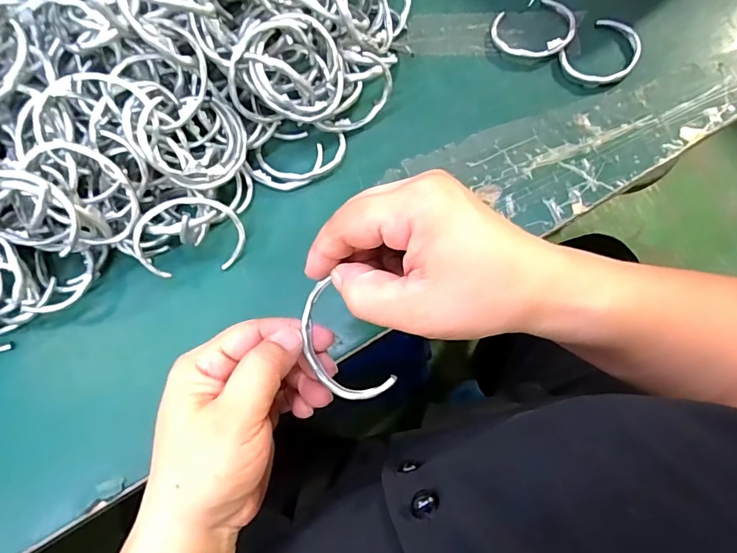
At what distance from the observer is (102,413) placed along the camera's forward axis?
1.117ft

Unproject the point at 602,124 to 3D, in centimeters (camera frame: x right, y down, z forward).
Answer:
(18.2, -11.8, 36.0)

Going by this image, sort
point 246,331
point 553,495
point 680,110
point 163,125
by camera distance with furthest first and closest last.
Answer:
point 680,110
point 163,125
point 246,331
point 553,495

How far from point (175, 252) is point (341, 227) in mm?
196

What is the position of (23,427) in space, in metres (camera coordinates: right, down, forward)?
(-0.231, 0.101, 0.341)

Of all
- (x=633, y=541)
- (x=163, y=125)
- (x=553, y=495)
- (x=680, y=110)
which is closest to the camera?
(x=633, y=541)

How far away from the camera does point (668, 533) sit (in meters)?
0.148

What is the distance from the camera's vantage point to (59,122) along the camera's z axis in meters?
0.308

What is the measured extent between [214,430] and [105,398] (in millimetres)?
169

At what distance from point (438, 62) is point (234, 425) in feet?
1.036

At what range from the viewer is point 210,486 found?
0.701 ft

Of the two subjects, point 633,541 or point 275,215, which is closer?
point 633,541

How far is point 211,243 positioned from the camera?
1.176 ft

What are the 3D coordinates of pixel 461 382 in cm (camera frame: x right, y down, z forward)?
(18.9, 21.3, 95.6)

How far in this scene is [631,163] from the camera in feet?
1.142

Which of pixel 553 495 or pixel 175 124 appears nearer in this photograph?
pixel 553 495

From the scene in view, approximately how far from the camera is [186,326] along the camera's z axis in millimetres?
344

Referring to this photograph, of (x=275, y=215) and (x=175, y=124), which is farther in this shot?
(x=275, y=215)

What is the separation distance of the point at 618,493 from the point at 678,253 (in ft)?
3.545

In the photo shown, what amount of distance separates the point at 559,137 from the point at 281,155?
21.5 cm

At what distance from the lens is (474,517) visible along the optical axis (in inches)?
6.93

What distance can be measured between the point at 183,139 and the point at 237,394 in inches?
7.41

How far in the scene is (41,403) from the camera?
13.57 inches
